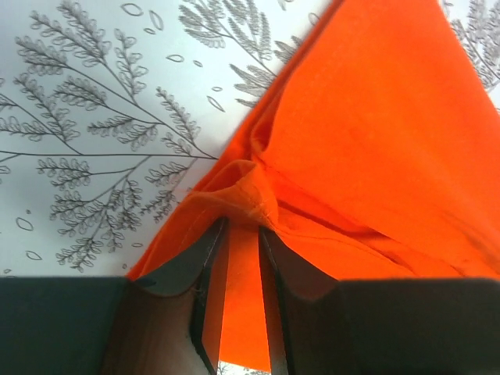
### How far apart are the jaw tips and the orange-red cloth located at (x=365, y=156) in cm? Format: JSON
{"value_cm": 7.7}

